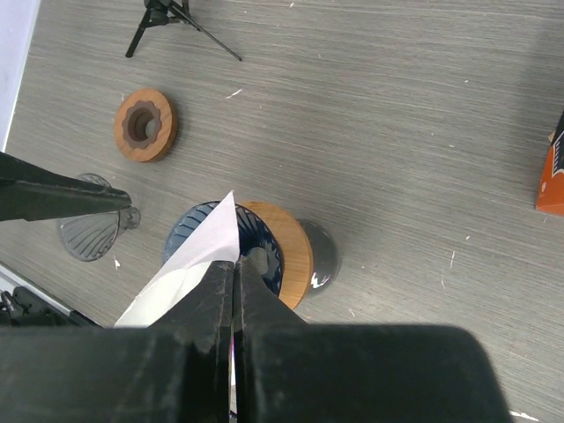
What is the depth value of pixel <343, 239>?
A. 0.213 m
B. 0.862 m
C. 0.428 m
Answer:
C
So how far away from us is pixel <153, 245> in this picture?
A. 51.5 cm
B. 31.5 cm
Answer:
A
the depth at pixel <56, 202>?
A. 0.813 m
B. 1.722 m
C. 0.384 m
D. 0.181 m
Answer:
D
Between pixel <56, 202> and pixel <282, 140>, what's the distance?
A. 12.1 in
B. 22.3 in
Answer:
A
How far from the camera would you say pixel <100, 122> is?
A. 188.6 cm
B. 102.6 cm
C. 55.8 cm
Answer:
C
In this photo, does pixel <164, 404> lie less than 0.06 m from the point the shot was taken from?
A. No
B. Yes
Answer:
B
